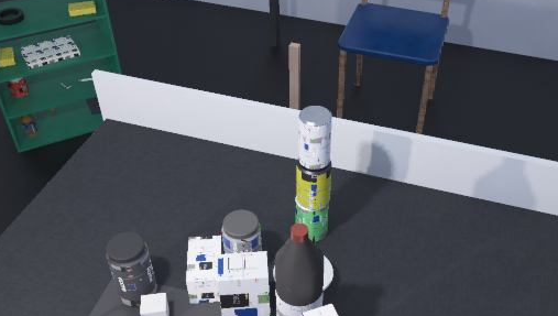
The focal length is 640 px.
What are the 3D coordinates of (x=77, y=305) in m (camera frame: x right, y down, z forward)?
(-0.418, 0.307, 1.353)

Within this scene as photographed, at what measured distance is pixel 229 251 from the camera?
4.412 feet

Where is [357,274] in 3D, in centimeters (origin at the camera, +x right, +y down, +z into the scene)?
(17.2, 25.7, 139.4)

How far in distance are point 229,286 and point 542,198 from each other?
797 mm

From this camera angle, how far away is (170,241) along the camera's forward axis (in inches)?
58.31

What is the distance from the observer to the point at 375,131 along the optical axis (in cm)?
154.3

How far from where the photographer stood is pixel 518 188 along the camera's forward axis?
150.5 cm

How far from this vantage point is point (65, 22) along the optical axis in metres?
2.722

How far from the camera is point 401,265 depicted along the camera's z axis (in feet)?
4.625

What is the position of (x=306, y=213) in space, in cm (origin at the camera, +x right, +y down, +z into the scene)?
(6.1, 12.1, 140.6)

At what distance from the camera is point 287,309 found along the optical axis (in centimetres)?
116.4

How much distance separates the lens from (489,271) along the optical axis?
1.391 m

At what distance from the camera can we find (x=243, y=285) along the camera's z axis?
1199 millimetres
